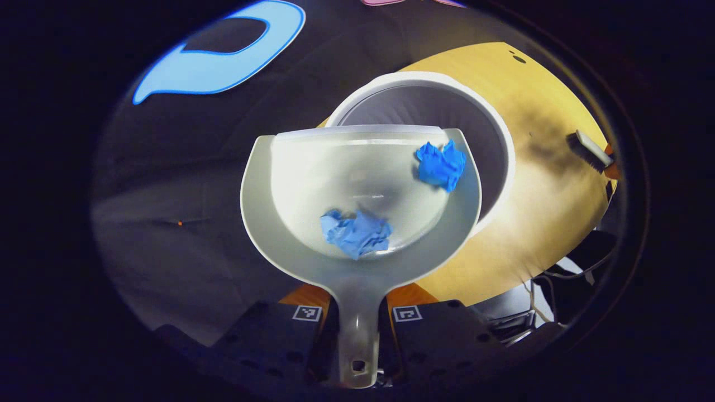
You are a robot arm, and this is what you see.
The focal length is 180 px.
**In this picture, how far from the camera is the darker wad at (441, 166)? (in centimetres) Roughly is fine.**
Maybe 13 cm.

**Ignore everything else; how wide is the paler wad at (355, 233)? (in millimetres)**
Looks like 54 mm.

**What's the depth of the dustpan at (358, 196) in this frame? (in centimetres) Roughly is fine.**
The dustpan at (358, 196) sits about 15 cm away.

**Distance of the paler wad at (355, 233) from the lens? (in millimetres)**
The camera is 136 mm from the paler wad at (355, 233).

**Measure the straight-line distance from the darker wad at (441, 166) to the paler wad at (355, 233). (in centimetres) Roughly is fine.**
Estimated: 9 cm.

